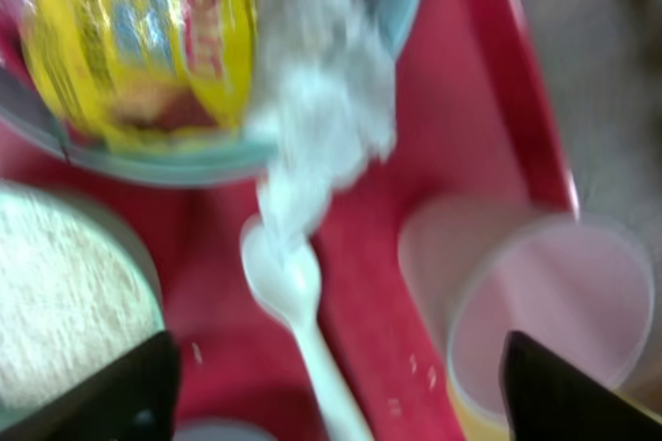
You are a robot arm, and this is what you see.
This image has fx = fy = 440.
Estimate from the photo: is the white tissue @ <324, 83> more than 120 millimetres from the gripper's fingertips in a straight line?
A. Yes B. No
B. No
Please indicate whether the white spoon @ <284, 281> is to the left or right of the robot's gripper in the image.
A. right B. left
B. left
To bring the white tissue @ <324, 83> over to the white spoon @ <284, 281>, does the robot need to move it down or up in the image?
A. down B. up
A. down
Seen from the camera, does the white spoon @ <284, 281> appear farther or closer than the white tissue @ <324, 83>?
A. closer B. farther
B. farther
